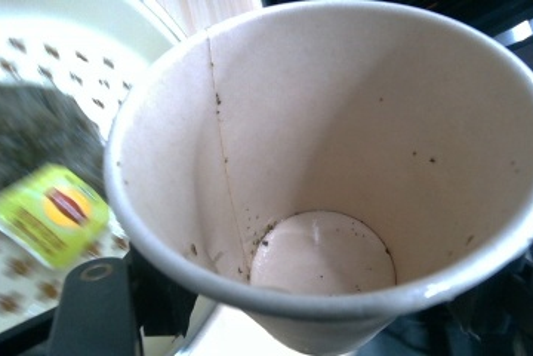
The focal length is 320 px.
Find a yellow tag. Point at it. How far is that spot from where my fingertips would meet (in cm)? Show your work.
Where the fingertips would meet: at (307, 196), depth ≈ 11.2 cm
Yellow tag: at (46, 214), depth ≈ 10.5 cm
Forward = object depth - fingertip depth = 10.5 - 11.2 = -0.7 cm
Right of the fingertips ≈ -8.7 cm
Down from the fingertips ≈ 0.6 cm
Distance = sqrt(forward^2 + right^2 + down^2) = sqrt((-0.7)^2 + (-8.7)^2 + 0.6^2) = 8.7 cm
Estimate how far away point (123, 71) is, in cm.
15.3
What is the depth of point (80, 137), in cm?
13.2
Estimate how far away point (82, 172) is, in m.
0.128
